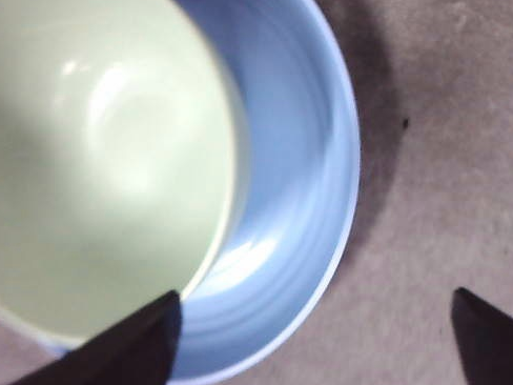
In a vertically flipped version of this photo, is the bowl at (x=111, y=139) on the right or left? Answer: Left.
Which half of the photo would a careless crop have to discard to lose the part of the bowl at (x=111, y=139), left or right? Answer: Left.
